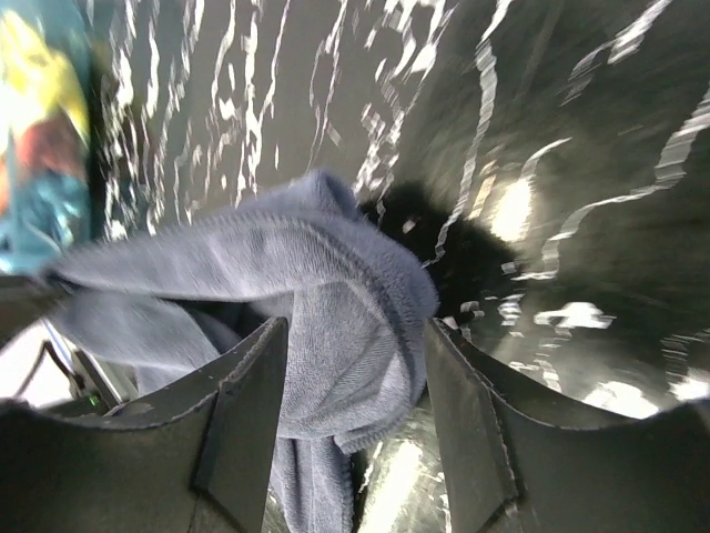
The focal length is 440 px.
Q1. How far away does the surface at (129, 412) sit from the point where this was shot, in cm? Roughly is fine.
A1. About 7 cm.

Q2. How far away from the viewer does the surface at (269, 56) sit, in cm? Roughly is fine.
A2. About 25 cm.

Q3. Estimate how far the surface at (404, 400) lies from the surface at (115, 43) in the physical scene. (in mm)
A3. About 401 mm.

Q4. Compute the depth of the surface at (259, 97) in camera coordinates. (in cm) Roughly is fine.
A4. About 26 cm.

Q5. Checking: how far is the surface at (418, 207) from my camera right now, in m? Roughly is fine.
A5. About 0.20 m.

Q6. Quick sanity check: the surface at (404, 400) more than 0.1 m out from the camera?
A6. Yes.

